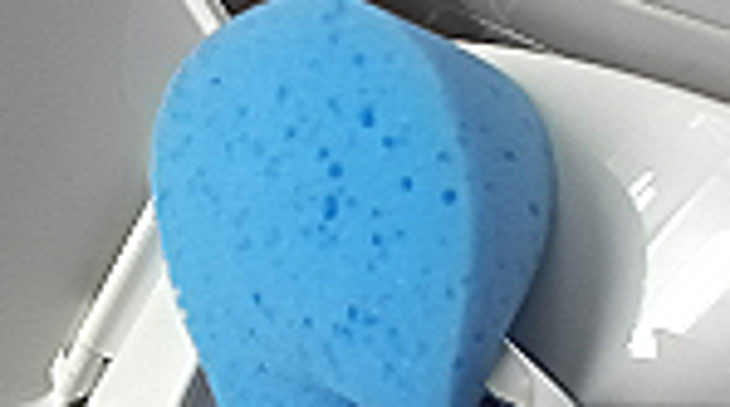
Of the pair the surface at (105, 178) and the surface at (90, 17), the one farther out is the surface at (105, 178).
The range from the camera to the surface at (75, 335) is 0.273 m.
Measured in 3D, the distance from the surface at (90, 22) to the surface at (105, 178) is 0.086 m.
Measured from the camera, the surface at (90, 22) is 0.211 m away.
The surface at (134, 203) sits 0.258 m from the camera.
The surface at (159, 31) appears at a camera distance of 0.225 m.
